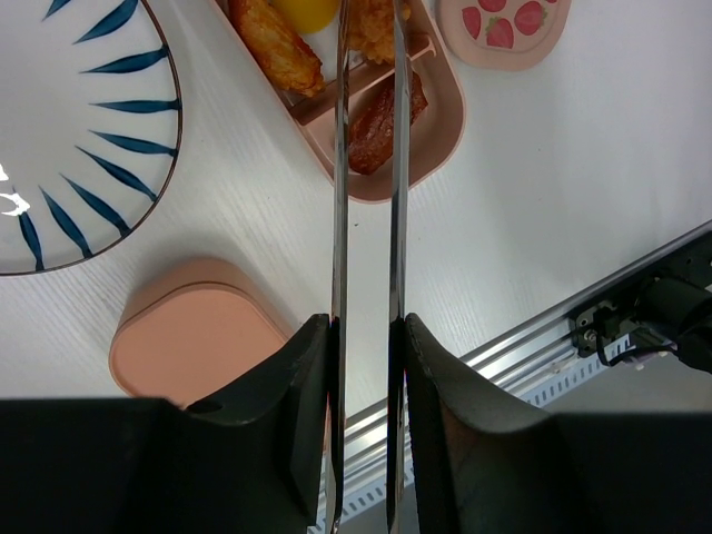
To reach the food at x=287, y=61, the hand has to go left.
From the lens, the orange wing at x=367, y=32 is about 26 centimetres away.
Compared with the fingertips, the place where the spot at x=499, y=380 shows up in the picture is lower.
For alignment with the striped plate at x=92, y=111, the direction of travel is left.
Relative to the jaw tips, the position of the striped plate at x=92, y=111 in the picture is higher.
